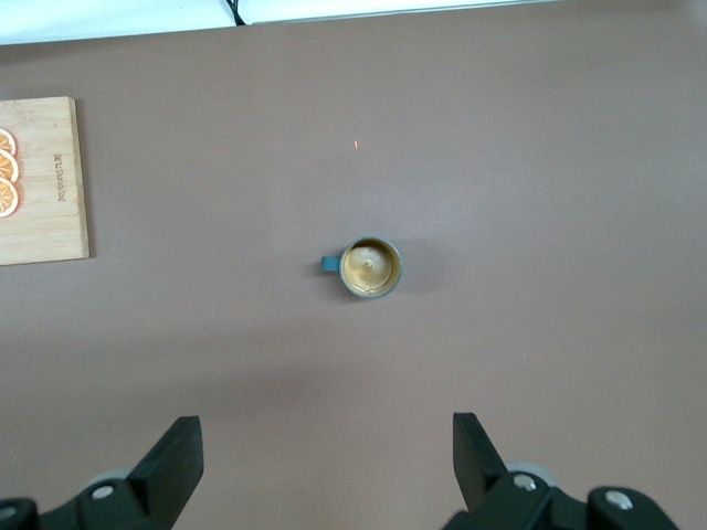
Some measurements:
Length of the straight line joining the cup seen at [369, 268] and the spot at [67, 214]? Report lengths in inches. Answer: 17.7
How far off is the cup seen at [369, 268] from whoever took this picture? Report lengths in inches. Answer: 25.1
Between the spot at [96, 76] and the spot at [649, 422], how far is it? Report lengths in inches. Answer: 39.5
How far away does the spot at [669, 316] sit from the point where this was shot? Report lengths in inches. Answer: 26.1
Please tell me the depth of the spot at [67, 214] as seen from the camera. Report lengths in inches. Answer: 24.5
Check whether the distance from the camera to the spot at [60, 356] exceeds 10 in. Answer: yes
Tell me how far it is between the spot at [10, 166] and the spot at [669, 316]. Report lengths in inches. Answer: 40.2
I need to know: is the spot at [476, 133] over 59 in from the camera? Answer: no
